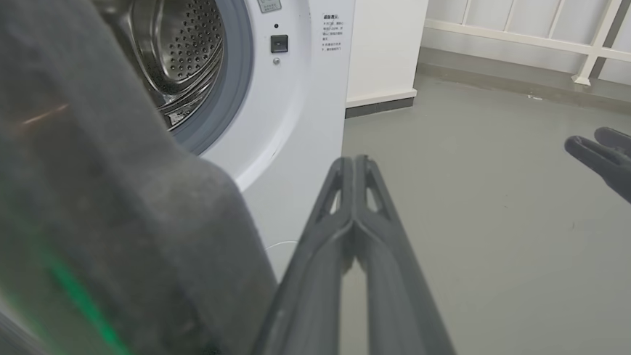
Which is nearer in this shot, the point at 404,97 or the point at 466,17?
the point at 404,97

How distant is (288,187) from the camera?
1.892 ft

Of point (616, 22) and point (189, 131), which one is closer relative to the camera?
point (189, 131)

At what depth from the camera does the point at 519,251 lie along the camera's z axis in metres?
0.815

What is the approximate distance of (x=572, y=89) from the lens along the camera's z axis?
57.51 inches

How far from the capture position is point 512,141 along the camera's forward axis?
3.940 ft

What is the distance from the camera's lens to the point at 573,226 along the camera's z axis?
2.861 ft

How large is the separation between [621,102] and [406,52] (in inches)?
40.24

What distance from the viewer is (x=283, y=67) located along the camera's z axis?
47.2cm

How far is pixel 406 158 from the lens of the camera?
111.0cm

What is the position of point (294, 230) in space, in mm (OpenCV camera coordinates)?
(-35, 89, 632)

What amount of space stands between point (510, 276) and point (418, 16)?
0.905m

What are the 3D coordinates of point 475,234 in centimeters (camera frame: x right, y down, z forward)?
(39.2, 14.1, 86.1)

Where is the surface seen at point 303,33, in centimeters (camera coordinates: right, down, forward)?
(-1.7, -18.3, 45.0)

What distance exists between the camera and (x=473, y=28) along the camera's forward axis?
1.627 m

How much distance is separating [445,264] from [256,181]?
486 millimetres

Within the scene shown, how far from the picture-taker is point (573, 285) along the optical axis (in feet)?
2.424

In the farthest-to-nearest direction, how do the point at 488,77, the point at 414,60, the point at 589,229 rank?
the point at 488,77, the point at 414,60, the point at 589,229

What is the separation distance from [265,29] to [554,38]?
1625mm

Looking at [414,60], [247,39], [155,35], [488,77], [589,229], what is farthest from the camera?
[488,77]

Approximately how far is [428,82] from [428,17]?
1.313 ft

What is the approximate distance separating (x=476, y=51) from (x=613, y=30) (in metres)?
0.598

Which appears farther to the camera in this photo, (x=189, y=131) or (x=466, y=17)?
(x=466, y=17)
